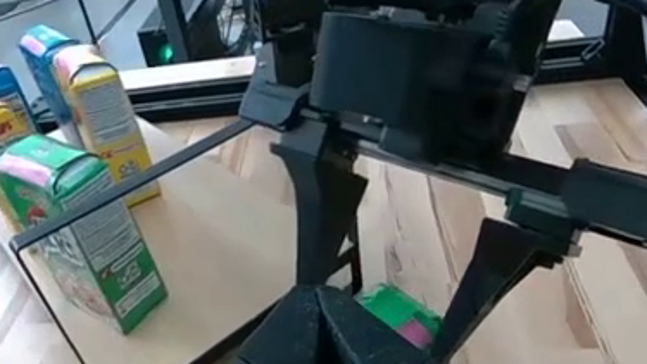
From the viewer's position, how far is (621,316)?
0.394 metres

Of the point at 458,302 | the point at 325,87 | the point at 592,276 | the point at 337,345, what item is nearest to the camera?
the point at 337,345

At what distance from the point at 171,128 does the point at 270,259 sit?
1.133ft

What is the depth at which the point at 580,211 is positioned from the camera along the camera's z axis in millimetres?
199

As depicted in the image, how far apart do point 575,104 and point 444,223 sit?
24.8cm

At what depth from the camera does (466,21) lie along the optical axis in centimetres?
22.5

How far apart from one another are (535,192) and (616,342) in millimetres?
218

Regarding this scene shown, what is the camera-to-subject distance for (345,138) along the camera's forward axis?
0.264 meters

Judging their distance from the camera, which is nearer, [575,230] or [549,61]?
[575,230]

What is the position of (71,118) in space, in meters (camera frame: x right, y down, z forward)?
(-0.222, -0.056, 0.475)

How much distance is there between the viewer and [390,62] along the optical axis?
0.186 m

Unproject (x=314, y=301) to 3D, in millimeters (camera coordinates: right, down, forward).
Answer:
(-2, 21, 96)

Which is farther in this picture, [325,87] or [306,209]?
[306,209]

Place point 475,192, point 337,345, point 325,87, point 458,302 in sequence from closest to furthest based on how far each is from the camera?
1. point 337,345
2. point 325,87
3. point 458,302
4. point 475,192

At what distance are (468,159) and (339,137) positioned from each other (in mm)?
61

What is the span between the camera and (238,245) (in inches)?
16.88

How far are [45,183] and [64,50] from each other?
7.85 inches

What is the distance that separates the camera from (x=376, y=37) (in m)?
0.186

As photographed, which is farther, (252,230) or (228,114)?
(228,114)

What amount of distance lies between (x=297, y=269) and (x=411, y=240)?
0.743 ft

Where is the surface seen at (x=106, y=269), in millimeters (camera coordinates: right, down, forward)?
(-136, 55, 334)

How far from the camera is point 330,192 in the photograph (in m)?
0.266

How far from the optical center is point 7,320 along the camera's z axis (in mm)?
447
